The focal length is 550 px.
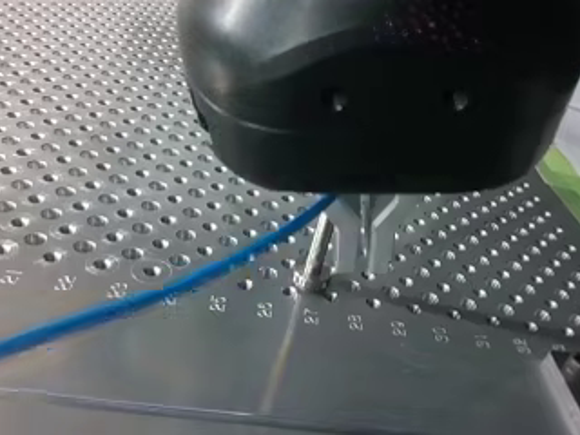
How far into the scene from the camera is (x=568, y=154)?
1.586ft

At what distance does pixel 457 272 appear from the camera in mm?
286

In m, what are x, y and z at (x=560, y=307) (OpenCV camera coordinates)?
(0.141, 0.047, 0.279)

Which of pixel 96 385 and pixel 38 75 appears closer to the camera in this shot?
pixel 96 385

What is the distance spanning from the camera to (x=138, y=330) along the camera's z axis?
209mm

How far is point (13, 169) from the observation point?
28.4 centimetres

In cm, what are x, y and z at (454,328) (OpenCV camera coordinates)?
(7.5, 5.1, 24.8)

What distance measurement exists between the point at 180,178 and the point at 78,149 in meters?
0.057

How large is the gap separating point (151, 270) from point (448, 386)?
5.23 inches

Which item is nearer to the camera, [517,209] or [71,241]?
[71,241]

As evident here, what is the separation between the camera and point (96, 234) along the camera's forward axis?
252mm

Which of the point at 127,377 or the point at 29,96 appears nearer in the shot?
the point at 127,377

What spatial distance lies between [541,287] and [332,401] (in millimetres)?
155

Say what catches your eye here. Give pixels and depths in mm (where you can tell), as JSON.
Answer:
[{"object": "blue cable", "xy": [115, 314]}, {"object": "thin upright post", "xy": [321, 260], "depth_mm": 247}]

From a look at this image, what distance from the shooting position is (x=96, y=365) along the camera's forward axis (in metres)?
0.193

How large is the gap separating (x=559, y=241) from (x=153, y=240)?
0.246 metres

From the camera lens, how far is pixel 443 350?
234mm

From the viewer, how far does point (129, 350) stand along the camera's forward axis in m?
0.201
